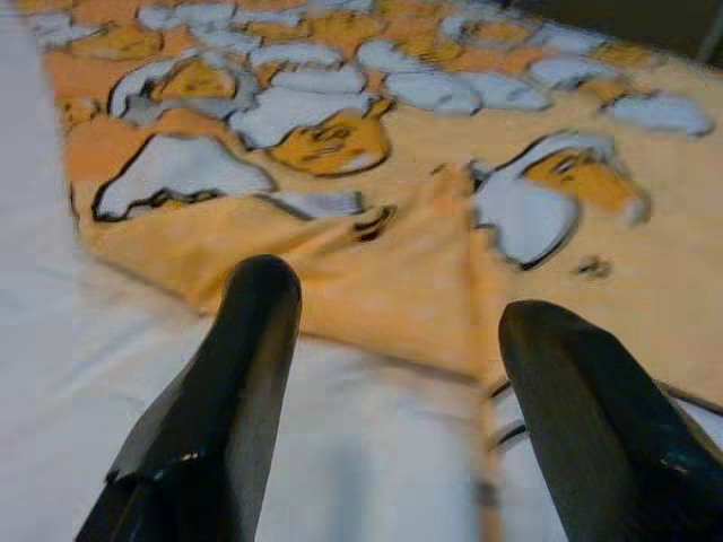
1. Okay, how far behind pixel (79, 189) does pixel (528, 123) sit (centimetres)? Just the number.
13.5
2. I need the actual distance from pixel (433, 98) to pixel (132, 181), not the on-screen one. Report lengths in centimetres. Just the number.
34.7
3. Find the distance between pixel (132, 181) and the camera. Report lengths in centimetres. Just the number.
36.9
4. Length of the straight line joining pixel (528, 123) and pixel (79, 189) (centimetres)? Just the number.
44.1
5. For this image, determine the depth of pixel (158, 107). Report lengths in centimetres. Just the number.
48.1
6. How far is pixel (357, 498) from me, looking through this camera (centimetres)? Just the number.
21.6
